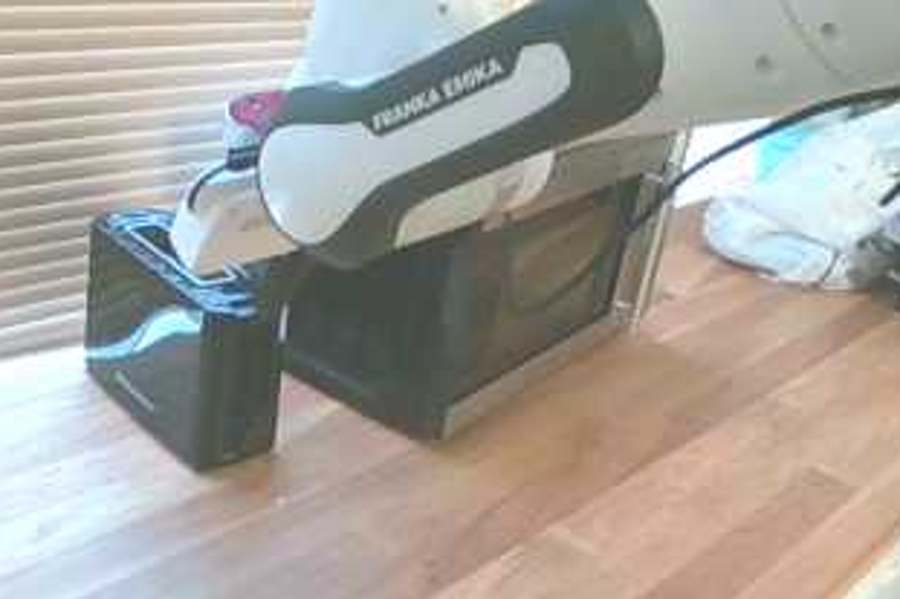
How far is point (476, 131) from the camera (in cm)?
52.2
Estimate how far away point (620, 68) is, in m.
0.471
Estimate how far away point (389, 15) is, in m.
0.646
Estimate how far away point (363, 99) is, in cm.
56.2
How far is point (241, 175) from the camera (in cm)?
73.1
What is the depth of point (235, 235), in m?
0.756
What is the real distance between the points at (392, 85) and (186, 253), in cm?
26.2
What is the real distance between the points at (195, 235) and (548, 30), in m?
0.335
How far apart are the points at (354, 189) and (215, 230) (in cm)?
18.8
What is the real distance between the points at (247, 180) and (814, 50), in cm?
39.1
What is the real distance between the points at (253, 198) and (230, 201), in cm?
1.6
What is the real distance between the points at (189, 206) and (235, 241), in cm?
3.8
